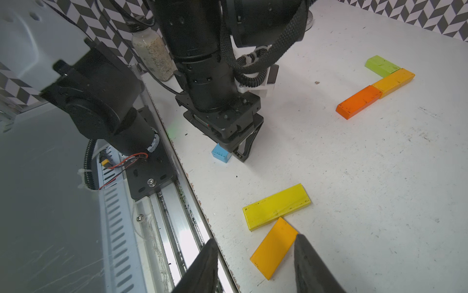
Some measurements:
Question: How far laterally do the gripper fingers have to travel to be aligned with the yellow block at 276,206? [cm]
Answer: 3.9 centimeters right

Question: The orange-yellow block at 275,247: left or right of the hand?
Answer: right

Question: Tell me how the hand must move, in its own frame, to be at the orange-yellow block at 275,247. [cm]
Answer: 3.2 centimeters right, 9.3 centimeters down and 6.5 centimeters forward

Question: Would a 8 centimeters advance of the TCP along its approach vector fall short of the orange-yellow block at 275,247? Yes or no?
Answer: no

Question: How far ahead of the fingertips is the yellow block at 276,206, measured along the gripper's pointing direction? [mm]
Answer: 104 millimeters

